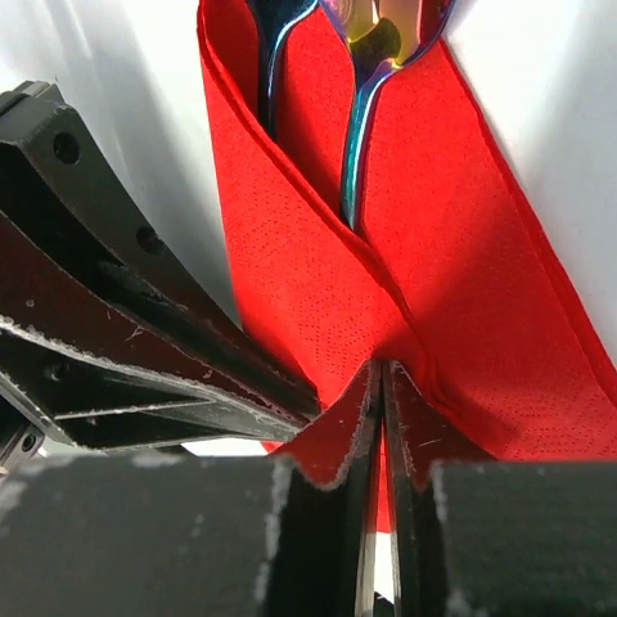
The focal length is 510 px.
the red napkin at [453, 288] lateral offset from the jaws = right: 1.8 centimetres
camera-to-red napkin distance = 11.8 centimetres
forward gap from the jaw tips along the gripper's pointing direction to the spoon at [384, 32] = 1.1 centimetres
